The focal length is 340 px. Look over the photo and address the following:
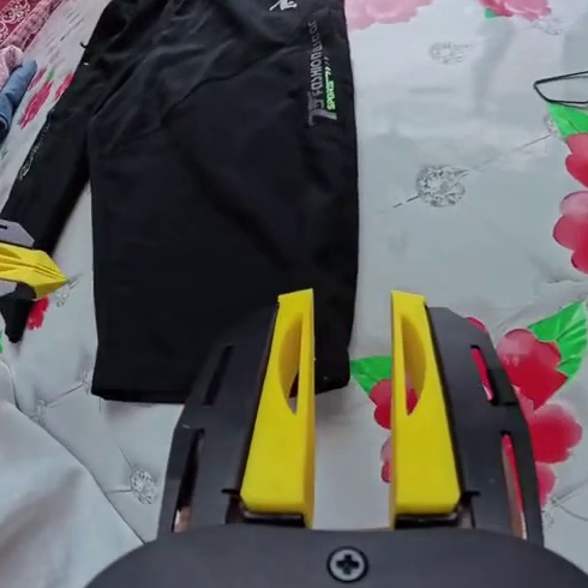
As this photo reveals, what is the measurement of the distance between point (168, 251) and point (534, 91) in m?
0.39

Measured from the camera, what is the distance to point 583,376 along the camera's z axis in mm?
180

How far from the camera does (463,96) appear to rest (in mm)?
260

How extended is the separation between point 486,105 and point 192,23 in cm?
47.9

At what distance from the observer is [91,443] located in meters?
0.34

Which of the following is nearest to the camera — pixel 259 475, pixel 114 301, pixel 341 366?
pixel 259 475

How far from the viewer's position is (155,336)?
0.32m

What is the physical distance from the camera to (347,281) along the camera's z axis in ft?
0.86

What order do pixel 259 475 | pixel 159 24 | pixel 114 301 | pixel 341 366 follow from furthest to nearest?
1. pixel 159 24
2. pixel 114 301
3. pixel 341 366
4. pixel 259 475

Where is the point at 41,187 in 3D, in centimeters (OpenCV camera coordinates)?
(-43.3, -17.9, 48.0)

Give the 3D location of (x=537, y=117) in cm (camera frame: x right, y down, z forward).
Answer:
(21.1, -16.1, 22.9)

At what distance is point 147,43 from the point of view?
18.67 inches

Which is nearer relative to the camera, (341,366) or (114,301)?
(341,366)

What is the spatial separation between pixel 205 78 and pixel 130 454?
446mm

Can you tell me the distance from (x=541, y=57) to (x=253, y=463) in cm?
40.9

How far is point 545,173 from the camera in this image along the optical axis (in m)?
0.22

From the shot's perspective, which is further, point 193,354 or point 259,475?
point 193,354

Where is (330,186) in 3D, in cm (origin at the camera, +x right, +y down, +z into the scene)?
(3.0, -9.3, 28.6)

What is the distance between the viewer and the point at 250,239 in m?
0.31

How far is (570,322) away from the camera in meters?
0.19

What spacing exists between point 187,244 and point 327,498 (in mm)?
262

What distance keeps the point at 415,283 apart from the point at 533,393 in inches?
4.68

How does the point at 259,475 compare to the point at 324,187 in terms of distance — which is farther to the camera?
the point at 324,187
